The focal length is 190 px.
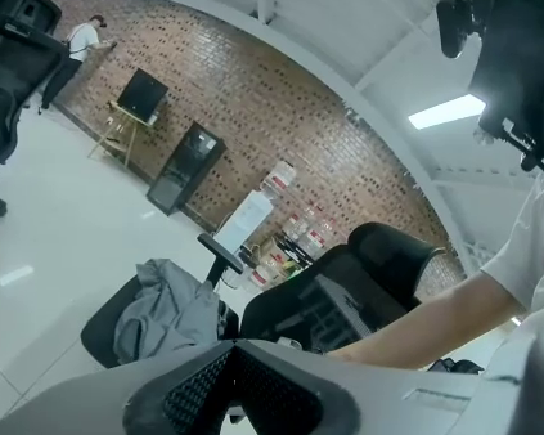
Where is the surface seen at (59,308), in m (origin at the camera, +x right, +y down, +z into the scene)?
(-0.948, 0.400, 0.502)

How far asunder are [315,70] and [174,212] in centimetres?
251.9

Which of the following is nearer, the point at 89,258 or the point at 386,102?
the point at 89,258

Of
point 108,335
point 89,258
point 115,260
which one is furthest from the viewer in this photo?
point 115,260

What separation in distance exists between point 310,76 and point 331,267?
2.48 metres

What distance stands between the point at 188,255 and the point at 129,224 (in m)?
0.63

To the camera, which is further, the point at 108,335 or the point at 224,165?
the point at 224,165

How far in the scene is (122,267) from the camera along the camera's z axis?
1014 millimetres

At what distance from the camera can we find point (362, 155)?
8.103 ft

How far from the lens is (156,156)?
7.441ft

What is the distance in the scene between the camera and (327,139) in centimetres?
240.3

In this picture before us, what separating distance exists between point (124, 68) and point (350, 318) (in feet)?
12.05

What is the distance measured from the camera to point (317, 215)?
2430 mm

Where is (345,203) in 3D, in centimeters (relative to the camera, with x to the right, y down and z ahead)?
(96.4, -18.4, 258.1)

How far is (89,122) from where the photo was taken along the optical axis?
2.07 metres

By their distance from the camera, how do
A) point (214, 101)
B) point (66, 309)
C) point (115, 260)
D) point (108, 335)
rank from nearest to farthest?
point (108, 335) < point (66, 309) < point (115, 260) < point (214, 101)

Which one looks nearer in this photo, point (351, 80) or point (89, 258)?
point (89, 258)

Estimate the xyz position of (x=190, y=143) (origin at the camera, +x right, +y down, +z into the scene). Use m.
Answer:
(-0.826, -0.805, 1.896)

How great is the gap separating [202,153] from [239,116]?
0.75 meters

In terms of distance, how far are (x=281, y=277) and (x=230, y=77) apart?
8.346ft

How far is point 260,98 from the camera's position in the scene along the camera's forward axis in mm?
2248

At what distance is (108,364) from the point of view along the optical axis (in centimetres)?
28.0

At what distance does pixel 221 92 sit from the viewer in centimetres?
219.6
